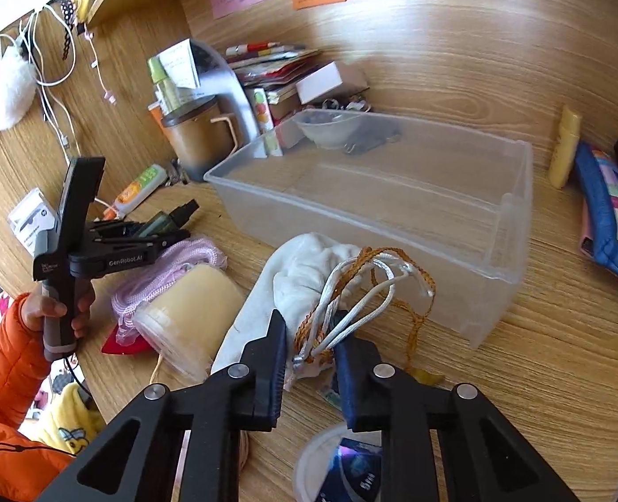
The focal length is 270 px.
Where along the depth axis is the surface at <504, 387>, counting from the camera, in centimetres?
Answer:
12.5
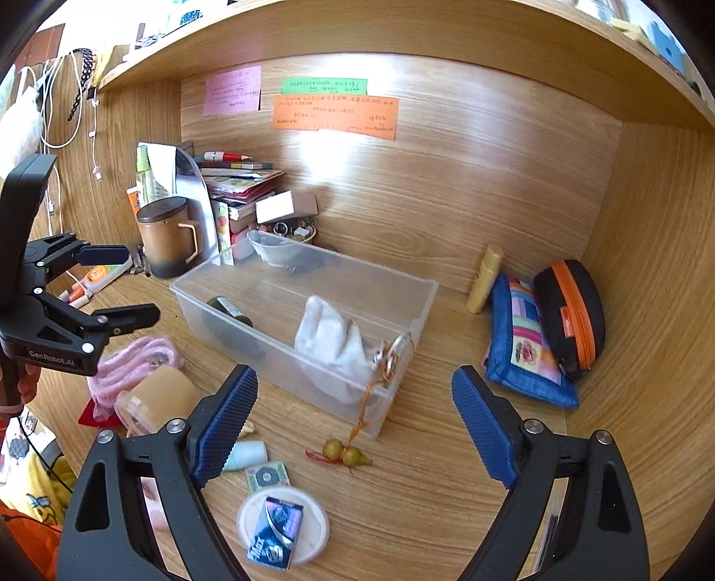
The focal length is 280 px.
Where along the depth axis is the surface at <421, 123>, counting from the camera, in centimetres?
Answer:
31.0
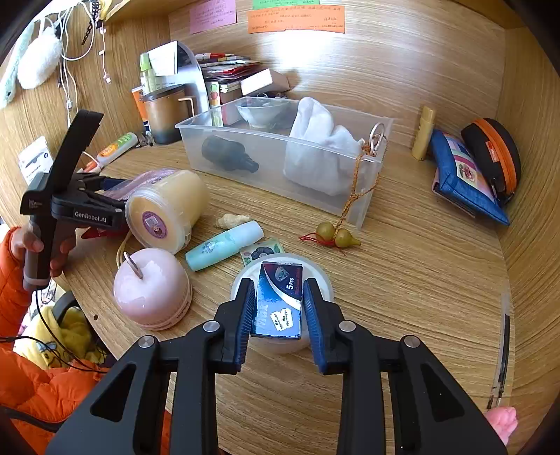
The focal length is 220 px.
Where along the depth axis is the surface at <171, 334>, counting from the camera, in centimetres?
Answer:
13.6
